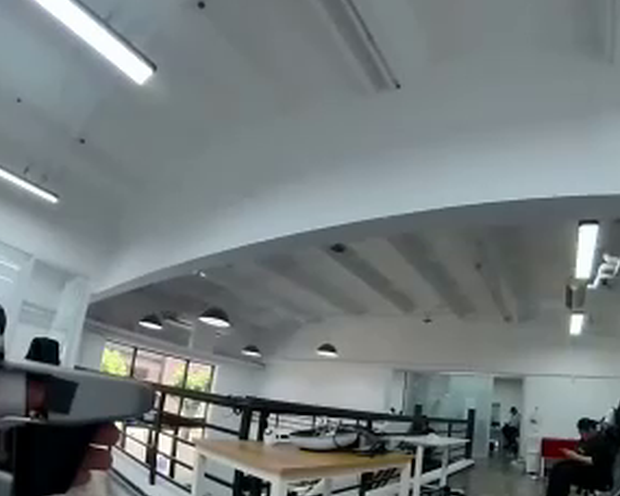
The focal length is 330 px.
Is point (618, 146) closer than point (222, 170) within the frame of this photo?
Yes

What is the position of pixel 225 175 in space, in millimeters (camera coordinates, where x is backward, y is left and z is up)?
(-10165, 2411, 2069)

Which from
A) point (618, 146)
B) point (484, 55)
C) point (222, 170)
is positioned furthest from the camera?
point (222, 170)

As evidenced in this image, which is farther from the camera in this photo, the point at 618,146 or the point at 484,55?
the point at 484,55

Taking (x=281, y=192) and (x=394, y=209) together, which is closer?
(x=394, y=209)

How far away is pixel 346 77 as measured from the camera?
25.933 ft

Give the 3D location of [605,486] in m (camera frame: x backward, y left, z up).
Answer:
(-5.351, -8.624, -6.984)

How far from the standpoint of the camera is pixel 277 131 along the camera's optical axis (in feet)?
30.81

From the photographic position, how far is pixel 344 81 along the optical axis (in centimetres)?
798.6

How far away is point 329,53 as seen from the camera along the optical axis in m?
7.36

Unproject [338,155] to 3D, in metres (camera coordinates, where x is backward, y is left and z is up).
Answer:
(-7.506, -0.548, 2.003)

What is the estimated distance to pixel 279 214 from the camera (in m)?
7.95

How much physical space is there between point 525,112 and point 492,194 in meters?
1.88

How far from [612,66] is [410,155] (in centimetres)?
427.4

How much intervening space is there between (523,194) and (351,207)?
10.449ft

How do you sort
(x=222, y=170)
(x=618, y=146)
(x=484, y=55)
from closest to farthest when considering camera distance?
1. (x=618, y=146)
2. (x=484, y=55)
3. (x=222, y=170)

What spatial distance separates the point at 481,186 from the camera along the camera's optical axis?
4.98 metres

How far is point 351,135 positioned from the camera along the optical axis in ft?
24.68

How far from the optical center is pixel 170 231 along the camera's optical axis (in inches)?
444.17

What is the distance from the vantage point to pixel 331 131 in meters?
7.99

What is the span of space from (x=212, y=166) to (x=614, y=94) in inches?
404.72

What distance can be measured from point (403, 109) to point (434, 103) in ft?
2.18

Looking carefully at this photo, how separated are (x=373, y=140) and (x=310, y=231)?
7.476ft
